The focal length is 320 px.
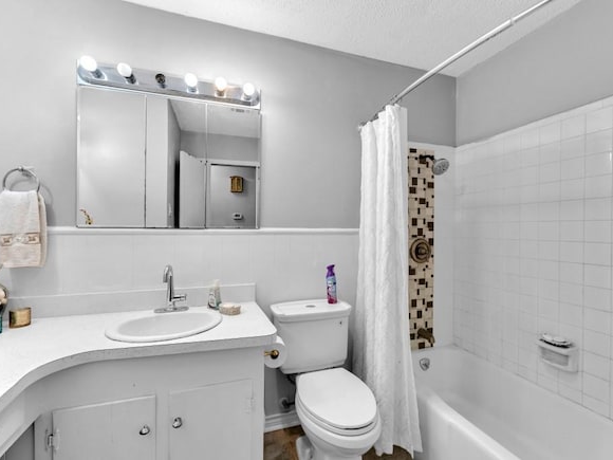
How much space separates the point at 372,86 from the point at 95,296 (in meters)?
2.07

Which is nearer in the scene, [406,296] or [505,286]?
[406,296]

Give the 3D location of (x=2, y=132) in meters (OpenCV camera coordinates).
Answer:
(-1.41, -0.45, 1.55)

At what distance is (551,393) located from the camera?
67.5 inches

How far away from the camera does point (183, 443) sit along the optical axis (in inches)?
51.2

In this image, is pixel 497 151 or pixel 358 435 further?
pixel 497 151

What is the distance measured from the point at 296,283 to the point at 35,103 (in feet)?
5.28

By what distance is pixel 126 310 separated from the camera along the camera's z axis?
1687 mm

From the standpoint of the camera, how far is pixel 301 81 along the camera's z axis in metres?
2.02

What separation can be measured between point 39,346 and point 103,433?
40 centimetres

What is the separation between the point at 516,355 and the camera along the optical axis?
1936mm

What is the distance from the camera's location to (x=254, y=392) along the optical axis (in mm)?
1373

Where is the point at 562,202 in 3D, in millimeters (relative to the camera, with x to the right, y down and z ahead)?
(1383, -149, 1699)

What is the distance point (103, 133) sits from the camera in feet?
5.42

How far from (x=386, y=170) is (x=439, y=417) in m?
1.25

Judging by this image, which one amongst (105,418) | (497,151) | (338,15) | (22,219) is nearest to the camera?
(105,418)

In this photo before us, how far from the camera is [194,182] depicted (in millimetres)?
1810

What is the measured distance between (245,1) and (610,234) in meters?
2.13

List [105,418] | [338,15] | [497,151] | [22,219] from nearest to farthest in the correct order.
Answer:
1. [105,418]
2. [22,219]
3. [338,15]
4. [497,151]

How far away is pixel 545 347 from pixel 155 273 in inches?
83.8

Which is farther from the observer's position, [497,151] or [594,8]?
[497,151]

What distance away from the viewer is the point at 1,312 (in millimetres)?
1439

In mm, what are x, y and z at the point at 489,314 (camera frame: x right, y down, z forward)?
(1228, 565, 2122)
